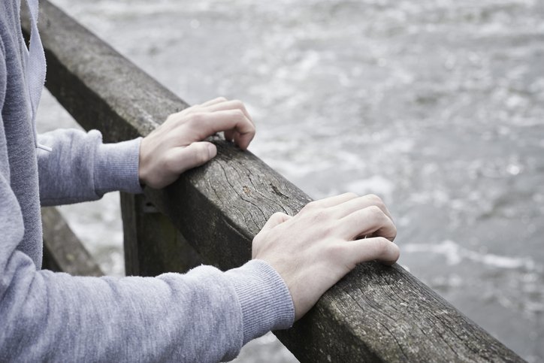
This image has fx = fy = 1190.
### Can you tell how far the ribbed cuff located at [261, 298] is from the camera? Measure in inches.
55.2 inches.

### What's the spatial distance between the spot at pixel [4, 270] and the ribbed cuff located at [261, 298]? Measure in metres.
0.301 metres.

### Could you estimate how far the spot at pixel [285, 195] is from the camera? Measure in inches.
62.4 inches.

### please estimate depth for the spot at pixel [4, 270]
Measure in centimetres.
130.2 centimetres.

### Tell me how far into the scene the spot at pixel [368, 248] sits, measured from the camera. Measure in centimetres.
139.5 centimetres.

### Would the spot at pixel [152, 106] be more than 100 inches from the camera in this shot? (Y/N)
N.

